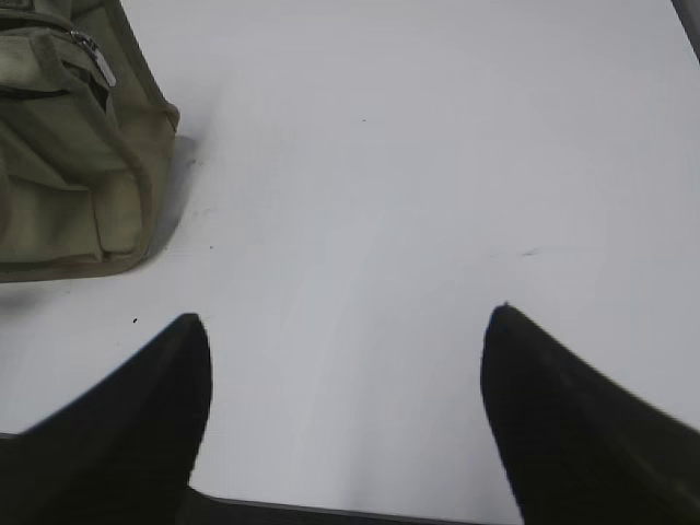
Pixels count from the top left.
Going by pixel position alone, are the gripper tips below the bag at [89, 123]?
Yes
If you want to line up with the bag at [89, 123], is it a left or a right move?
Left
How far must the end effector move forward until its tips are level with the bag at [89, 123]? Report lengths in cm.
Approx. 22.8 centimetres
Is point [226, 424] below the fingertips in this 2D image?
Yes
